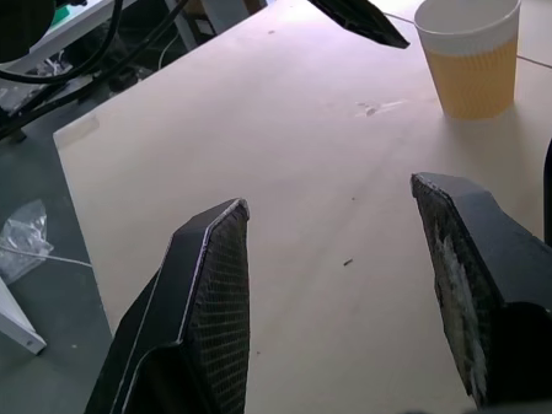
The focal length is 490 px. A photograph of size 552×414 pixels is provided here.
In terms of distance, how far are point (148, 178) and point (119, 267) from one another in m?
0.110

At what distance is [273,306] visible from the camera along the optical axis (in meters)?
0.315

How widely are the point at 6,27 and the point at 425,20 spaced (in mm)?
274

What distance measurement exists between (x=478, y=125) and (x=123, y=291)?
30.3cm

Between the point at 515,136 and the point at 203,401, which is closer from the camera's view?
the point at 203,401

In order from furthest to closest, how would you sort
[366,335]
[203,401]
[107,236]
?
1. [107,236]
2. [366,335]
3. [203,401]

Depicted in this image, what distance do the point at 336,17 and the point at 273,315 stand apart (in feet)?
0.662

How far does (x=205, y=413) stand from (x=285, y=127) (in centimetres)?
40.5

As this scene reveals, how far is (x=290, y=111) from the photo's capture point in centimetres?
47.7

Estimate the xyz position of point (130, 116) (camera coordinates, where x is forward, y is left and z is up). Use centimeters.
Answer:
(59.0, 17.6, 11.1)

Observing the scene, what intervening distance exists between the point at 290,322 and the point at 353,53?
32.9 centimetres

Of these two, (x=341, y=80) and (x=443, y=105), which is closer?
(x=443, y=105)

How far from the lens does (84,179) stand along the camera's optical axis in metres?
0.519

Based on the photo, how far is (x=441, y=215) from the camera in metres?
0.081

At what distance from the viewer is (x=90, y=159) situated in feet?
1.796

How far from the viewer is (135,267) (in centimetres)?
39.0

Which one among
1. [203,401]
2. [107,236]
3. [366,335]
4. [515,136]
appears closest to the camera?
[203,401]

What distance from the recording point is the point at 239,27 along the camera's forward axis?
2.222 feet

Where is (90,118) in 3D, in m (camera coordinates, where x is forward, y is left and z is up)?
(0.624, 0.239, 0.115)

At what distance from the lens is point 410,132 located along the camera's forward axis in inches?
15.51

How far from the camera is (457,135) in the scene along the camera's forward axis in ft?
1.224

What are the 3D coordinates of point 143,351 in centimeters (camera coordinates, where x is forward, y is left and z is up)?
(6.5, 1.7, -1.9)

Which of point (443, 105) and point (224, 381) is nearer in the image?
point (224, 381)
